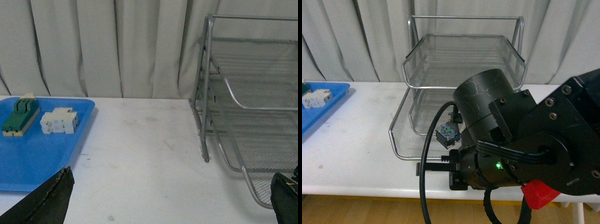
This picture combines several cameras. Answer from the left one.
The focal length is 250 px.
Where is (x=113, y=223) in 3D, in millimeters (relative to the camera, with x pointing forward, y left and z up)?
(372, 55, -173)

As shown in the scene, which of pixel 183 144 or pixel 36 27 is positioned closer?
pixel 183 144

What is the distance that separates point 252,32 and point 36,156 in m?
0.596

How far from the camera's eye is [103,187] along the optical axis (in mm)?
437

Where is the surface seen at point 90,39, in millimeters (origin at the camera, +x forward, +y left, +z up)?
(645, 155, 190)

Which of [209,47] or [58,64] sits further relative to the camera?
[58,64]

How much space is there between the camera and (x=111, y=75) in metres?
0.709

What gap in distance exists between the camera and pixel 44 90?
74.3 centimetres

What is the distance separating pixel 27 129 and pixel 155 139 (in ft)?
1.024

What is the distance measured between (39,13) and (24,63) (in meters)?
0.152

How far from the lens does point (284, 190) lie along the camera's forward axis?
0.090m

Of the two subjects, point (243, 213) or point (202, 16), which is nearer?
point (243, 213)

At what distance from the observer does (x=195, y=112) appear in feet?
2.215

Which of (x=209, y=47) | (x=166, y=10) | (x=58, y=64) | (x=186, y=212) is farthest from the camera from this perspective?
(x=58, y=64)

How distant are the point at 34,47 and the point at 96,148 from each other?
0.350 m

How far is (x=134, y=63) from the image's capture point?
686 mm

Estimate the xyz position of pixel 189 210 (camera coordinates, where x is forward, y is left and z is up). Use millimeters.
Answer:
(398, -67, -162)

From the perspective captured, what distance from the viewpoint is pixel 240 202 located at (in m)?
0.416

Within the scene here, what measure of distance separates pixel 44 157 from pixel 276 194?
1.610 feet

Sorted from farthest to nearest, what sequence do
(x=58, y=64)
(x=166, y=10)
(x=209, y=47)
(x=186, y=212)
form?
(x=58, y=64)
(x=166, y=10)
(x=209, y=47)
(x=186, y=212)

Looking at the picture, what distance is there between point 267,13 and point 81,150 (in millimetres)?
553

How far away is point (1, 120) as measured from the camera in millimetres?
618

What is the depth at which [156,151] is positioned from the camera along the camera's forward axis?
0.534m
